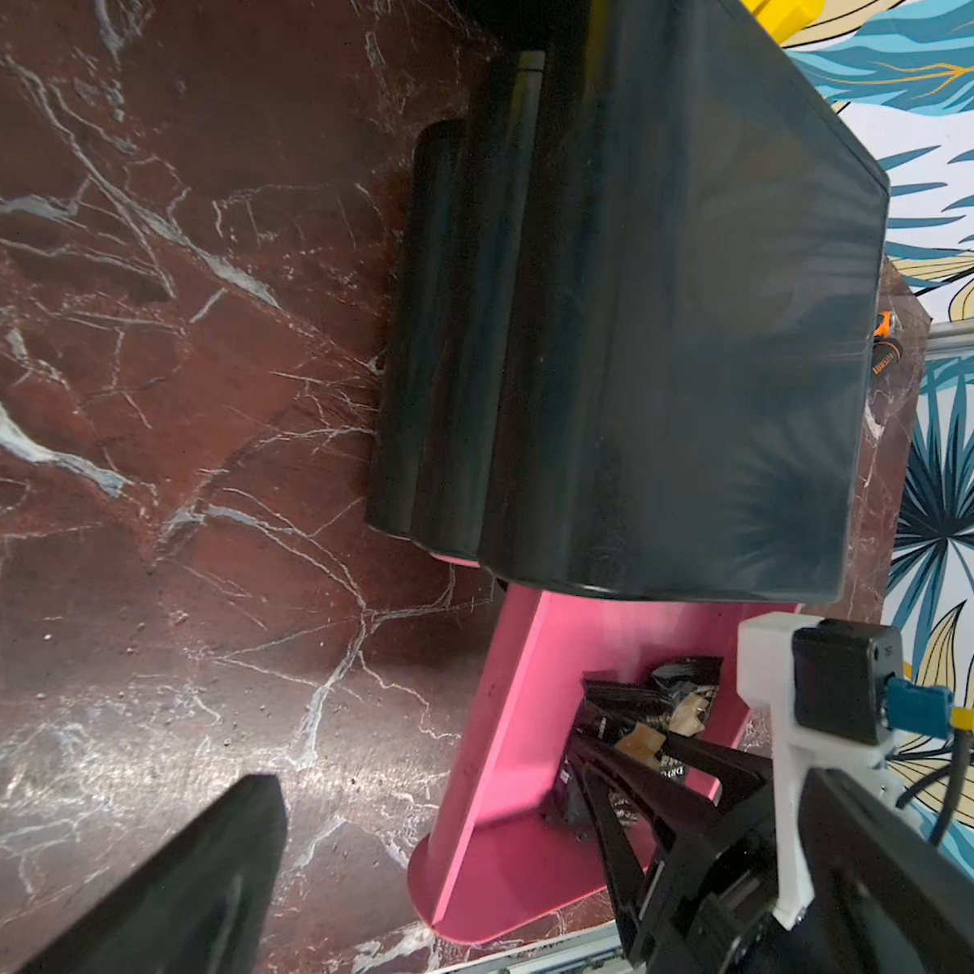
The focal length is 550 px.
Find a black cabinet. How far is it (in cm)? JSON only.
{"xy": [674, 338], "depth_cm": 17.8}
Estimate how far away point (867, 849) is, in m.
0.078
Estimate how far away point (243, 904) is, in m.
0.083
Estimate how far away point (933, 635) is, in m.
0.738
